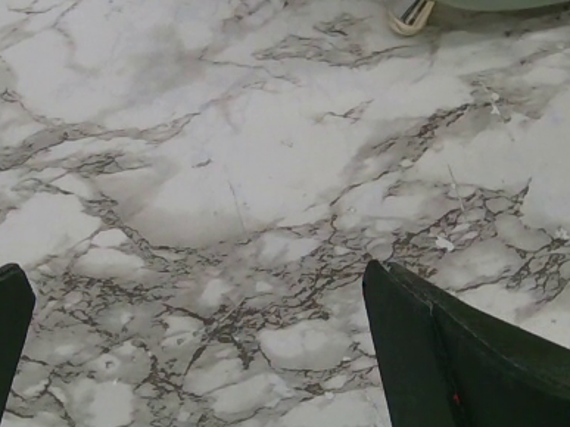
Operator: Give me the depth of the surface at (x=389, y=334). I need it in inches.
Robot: Roughly 5.4 in.
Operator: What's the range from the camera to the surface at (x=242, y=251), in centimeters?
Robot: Roughly 28.2 cm.
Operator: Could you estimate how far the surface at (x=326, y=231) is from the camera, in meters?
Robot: Roughly 0.287 m.
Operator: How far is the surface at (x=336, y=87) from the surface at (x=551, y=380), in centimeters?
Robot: Roughly 26.5 cm.
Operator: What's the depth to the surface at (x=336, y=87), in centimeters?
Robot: Roughly 32.8 cm.
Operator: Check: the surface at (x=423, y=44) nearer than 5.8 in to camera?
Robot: No.
